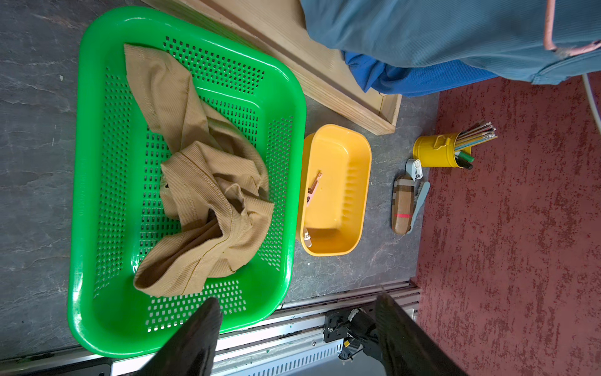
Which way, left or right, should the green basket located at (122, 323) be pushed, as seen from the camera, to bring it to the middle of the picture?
Right

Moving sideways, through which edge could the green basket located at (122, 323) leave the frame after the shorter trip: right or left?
Left

